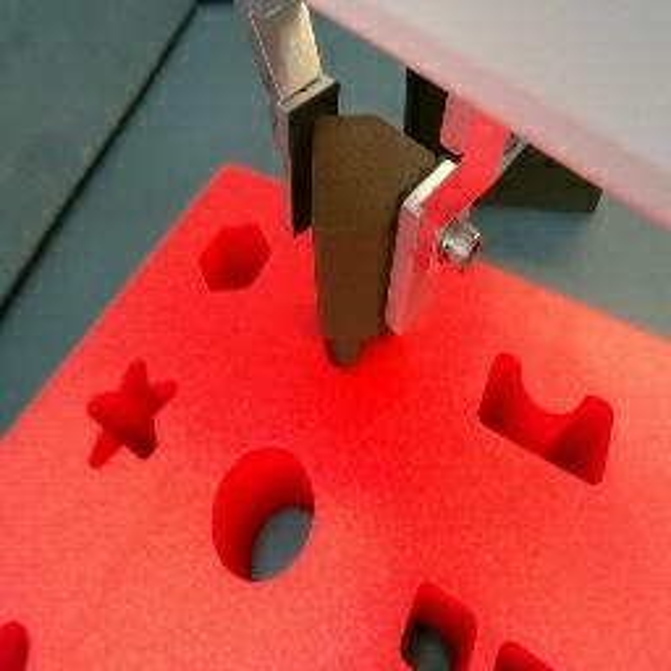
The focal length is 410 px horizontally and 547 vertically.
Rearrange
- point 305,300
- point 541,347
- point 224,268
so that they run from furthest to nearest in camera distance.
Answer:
point 224,268
point 305,300
point 541,347

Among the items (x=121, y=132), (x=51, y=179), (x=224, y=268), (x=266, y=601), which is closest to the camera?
(x=266, y=601)

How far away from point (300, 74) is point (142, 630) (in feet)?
0.445

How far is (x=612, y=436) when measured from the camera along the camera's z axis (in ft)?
0.449

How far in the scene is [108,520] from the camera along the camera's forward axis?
139mm

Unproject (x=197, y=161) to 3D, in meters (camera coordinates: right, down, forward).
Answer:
(-0.102, -0.105, 0.322)

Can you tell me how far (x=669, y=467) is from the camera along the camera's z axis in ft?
0.428

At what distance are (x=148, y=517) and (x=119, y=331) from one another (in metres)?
0.072

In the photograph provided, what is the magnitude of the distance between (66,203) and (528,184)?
1.079ft

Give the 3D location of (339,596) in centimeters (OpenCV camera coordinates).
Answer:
(0.3, 5.7, 12.0)

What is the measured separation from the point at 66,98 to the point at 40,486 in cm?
27.4

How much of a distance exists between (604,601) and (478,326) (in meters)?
0.078

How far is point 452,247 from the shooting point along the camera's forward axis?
0.110m

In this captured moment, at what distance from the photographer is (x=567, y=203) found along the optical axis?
0.825 ft

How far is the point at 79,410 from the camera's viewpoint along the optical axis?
0.536 ft

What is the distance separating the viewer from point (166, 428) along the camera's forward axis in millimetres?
154

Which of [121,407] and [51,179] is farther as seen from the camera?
[51,179]

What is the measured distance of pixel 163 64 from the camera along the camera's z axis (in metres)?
0.403

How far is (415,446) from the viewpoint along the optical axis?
0.143 meters

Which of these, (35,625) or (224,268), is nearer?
(35,625)

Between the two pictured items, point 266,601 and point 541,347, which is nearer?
point 266,601

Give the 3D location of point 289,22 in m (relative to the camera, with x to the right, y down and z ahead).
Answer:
(-0.011, -0.070, 0.119)

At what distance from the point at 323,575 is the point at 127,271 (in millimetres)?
220
